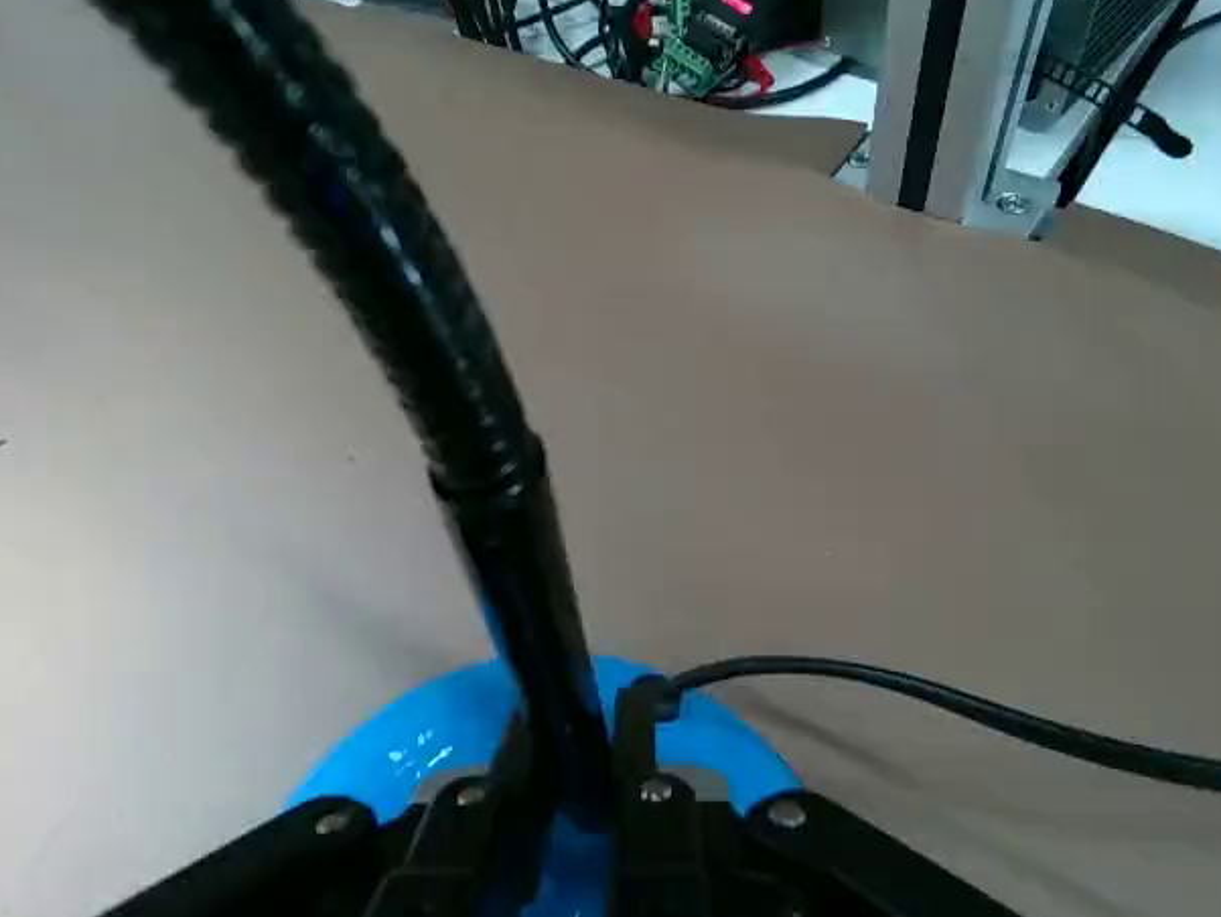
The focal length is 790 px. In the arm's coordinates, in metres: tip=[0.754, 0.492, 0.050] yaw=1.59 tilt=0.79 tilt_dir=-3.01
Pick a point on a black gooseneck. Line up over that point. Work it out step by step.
Black gooseneck: at (398, 321)
Going straight down, the gripper lands at: (590, 722)
Gap right in the image ≈ 0.003 m
Gap up in the image ≈ -0.007 m, after correcting for the viewing angle (in raw pixels, the point is above the landing spot)
Image right, in the arm's axes = (cos(yaw), sin(yaw)) = (cos(1.59), sin(1.59)) = (-0.019, 1.000)
Image up, in the arm's axes = (-sin(yaw), cos(yaw)) = (-1.000, -0.019)
Move = gap right × image right + gap up × image up = 0.003 × (-0.019, 1.000) + (-0.007) × (-1.000, -0.019) = (0.007, 0.003) m
Goal = tip + move = (0.754, 0.492) + (0.007, 0.003) = (0.761, 0.495) m
Distance to move = √(0.007² + 0.003²) = 0.008 m
Lined up before moving (within 0.02 m)? 0.008 < 0.02, so yes
